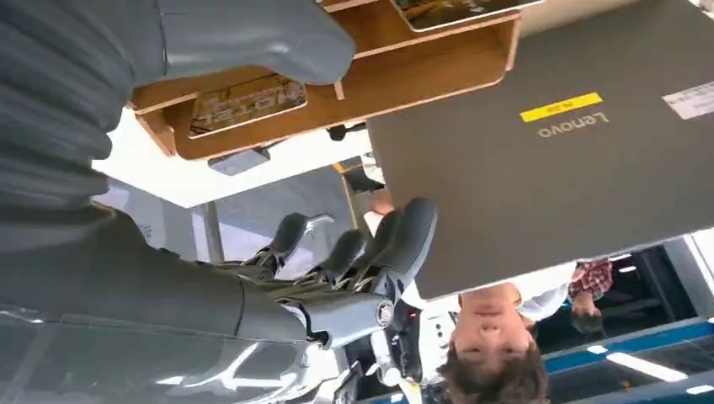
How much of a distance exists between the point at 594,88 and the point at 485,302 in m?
0.491

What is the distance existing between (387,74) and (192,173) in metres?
0.400

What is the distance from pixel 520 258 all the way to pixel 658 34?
0.954 ft

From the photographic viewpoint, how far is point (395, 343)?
1.974m

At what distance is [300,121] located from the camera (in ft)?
0.680

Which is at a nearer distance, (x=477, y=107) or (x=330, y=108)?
(x=330, y=108)

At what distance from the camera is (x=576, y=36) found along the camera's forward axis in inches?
15.36

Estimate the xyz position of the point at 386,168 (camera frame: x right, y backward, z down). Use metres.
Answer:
(0.028, -0.359, -0.036)

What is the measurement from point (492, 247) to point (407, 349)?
1.825 metres

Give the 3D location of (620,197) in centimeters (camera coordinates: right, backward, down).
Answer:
(21.5, -29.6, -0.6)

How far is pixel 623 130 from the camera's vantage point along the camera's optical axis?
0.324 m

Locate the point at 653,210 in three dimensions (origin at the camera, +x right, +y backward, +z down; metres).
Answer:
(0.235, -0.285, 0.005)

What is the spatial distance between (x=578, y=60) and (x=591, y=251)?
0.213 metres

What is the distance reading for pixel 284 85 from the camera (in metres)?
0.184

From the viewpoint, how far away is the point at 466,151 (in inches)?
13.70

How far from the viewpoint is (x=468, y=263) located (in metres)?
0.295

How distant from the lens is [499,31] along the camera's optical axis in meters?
0.204

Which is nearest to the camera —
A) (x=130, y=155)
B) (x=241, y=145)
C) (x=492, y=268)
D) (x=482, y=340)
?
(x=241, y=145)

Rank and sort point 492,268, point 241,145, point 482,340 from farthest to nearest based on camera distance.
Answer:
1. point 482,340
2. point 492,268
3. point 241,145

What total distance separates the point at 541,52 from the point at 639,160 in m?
0.156

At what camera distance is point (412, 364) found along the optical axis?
192.4 centimetres

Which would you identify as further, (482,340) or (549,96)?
(482,340)

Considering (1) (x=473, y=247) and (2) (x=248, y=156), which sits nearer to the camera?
(1) (x=473, y=247)
